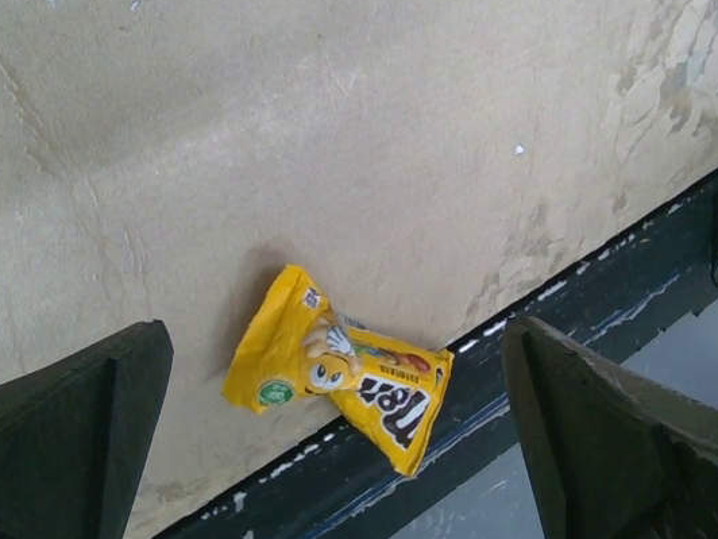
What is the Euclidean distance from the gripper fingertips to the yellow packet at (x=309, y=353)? 0.089 meters
